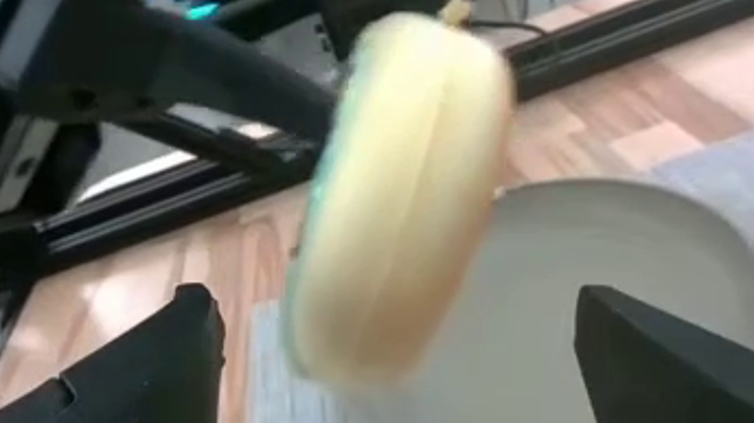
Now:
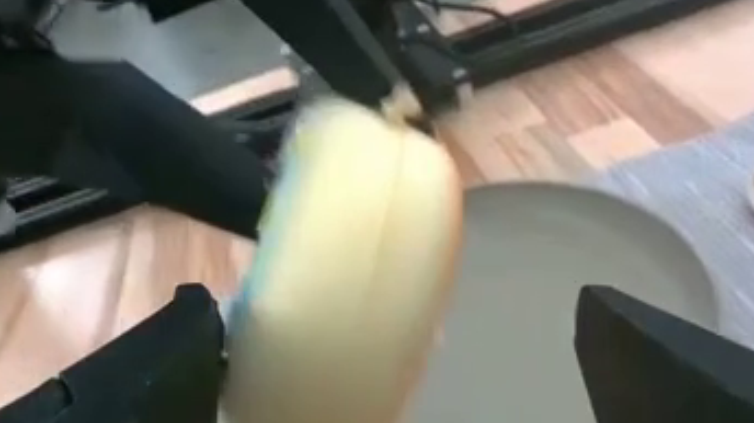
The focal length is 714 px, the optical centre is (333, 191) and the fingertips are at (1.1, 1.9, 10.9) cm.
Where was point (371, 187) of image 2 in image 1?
[427, 81]
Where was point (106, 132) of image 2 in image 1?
[199, 56]
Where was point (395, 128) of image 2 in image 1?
[451, 27]
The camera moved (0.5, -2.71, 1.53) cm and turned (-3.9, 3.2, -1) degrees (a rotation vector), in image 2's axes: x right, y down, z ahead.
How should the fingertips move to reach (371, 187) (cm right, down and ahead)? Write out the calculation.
Match in image 1: (427, 81)
Lens distortion: small
Without the rotation = (427, 81) rotated by (3.9, -3.2, 1) degrees = (390, 33)
Disparity in y = 33 - 187 = -154 px
Pixels from centre = 33 - 191 = -158 px
Depth = (focal length * move down - pixels from centre * move ahead) / disparity = (714 * (-2.71) - (-158) * 1.53) / (-154) = (-1934.94 - (-241.74)) / (-154) = -1693.2 / (-154) = 11.0 cm
Right of the camera = (x - centre x) * depth / focal length = (371 - 333) * 11.0 / 714 = 0.6 cm
Down from the camera = (y - centre y) * depth / focal length = (187 - 191) * 11.0 / 714 = -0.1 cm
Offset = (right, down, depth) - fingertips = (0.6, -0.1, 11.0) - (1.1, 1.9, 10.9) = (-0.5, -2.0, 0.1) cm
Between the fingers? maybe
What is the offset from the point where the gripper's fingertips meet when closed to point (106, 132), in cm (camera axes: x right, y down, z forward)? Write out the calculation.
Match in image 1: (199, 56)
Lens distortion: small
Without the rotation = (199, 56) rotated by (3.9, -3.2, 1) degrees = (158, 0)
Disparity in y = 0 - 132 = -132 px
Pixels from centre = 0 - 191 = -191 px
Depth = (focal length * move down - pixels from centre * move ahead) / disparity = (714 * (-2.71) - (-191) * 1.53) / (-132) = (-1934.94 - (-292.23)) / (-132) = -1642.71 / (-132) = 12.4 cm
Right of the camera = (x - centre x) * depth / focal length = (106 - 333) * 12.4 / 714 = -3.9 cm
Down from the camera = (y - centre y) * depth / focal length = (132 - 191) * 12.4 / 714 = -1.0 cm
Offset = (right, down, depth) - fingertips = (-3.9, -1.0, 12.4) - (1.1, 1.9, 10.9) = (-5.0, -2.9, 1.5) cm
Between the fingers? no
